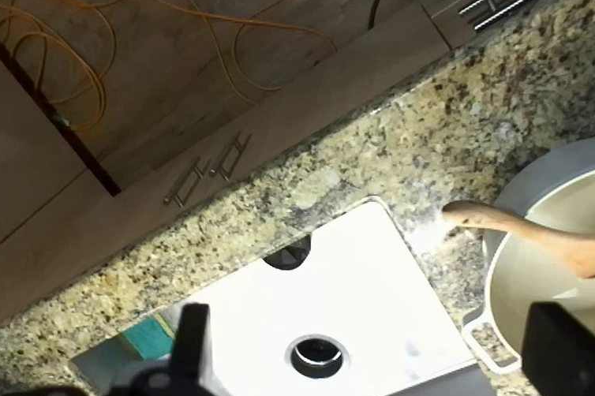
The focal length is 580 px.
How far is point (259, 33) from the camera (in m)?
1.423
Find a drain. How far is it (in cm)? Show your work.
Location: (318, 356)
Edges: (288, 357), (346, 357)
Apparent size = 346 − 288 = 58 px
Real size ≈ 9.7 cm
Depth = focal length × real size ÷ apparent size = 580 × 9.7 ÷ 58 = 97.0 cm
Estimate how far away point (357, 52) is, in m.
1.075
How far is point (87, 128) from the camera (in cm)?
157.8
